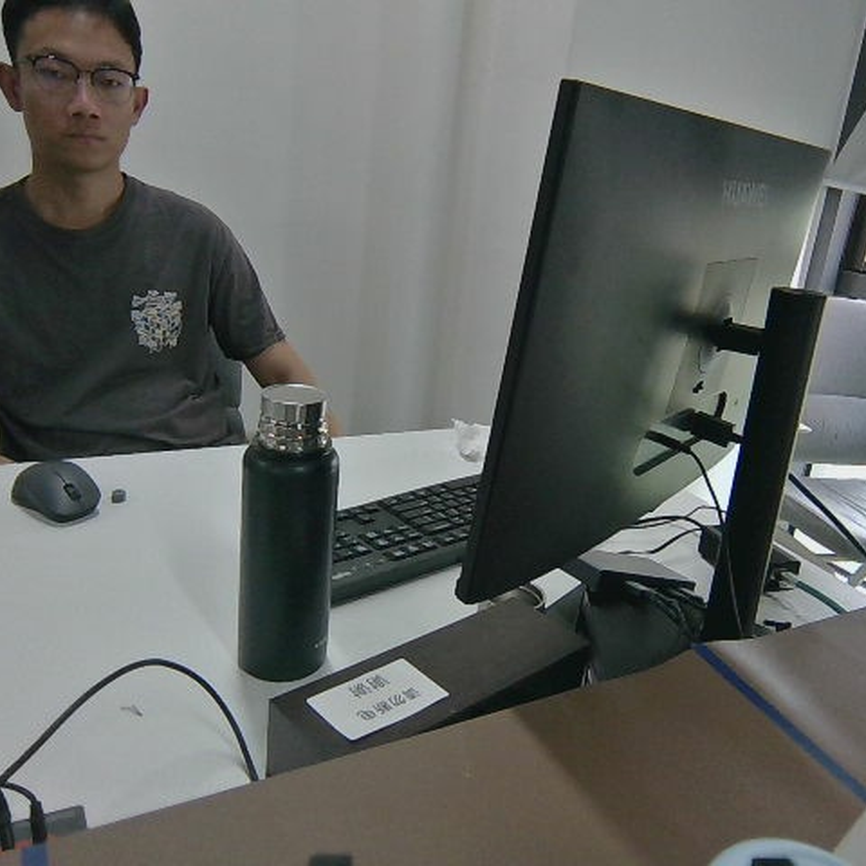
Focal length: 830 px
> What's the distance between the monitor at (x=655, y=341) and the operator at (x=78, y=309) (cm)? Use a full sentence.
The distance from the monitor at (x=655, y=341) to the operator at (x=78, y=309) is 98.3 centimetres.
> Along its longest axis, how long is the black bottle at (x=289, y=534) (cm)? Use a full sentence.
Physically, the black bottle at (x=289, y=534) is about 23.4 centimetres in length.
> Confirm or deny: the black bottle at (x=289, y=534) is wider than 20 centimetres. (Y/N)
N
